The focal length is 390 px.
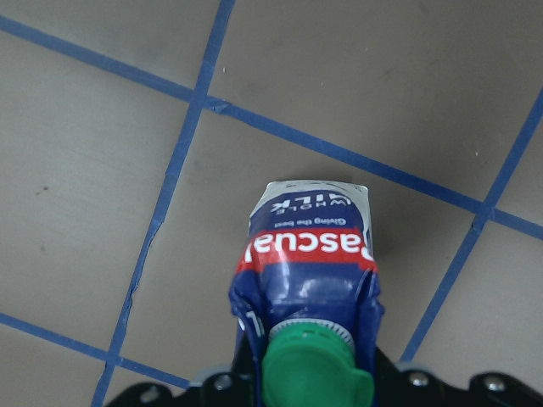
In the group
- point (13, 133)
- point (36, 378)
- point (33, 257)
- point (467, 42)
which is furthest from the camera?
point (36, 378)

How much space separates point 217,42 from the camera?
0.28 meters

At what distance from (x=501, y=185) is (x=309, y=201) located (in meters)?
0.20

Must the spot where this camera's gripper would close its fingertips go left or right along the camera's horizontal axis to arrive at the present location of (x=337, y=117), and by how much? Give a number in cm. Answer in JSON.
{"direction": "right", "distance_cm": 3.5}

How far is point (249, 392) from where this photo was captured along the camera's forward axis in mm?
111

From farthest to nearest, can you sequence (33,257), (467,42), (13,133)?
1. (33,257)
2. (13,133)
3. (467,42)

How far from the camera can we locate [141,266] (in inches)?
12.86

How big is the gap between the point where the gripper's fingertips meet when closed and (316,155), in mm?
171

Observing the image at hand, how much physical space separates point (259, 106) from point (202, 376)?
239 mm

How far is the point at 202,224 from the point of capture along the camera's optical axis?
0.32 m

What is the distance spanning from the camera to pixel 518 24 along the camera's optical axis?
0.27 m

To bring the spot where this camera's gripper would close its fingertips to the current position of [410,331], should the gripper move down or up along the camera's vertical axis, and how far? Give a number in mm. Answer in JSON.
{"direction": "down", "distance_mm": 51}

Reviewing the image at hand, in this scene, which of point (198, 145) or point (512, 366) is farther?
point (512, 366)

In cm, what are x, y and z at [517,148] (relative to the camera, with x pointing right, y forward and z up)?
(18.1, 29.4, 3.9)

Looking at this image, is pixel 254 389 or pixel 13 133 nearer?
pixel 254 389

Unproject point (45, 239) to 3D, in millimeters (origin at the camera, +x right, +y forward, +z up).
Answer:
(-192, 324, -32)

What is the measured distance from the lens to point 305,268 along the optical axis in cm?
13.9

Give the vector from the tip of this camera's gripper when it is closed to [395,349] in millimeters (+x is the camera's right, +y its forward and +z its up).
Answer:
(91, 177, -68)

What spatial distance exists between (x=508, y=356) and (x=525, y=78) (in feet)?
0.75

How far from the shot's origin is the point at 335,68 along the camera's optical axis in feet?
0.94

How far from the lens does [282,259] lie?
5.63 inches

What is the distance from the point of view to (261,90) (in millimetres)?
290

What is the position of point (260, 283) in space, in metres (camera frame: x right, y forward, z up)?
(-0.006, 0.140, -0.030)

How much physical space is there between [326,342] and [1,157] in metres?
0.31

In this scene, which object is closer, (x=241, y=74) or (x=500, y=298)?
(x=241, y=74)

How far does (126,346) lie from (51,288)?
81 millimetres

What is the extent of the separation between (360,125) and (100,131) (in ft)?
0.65
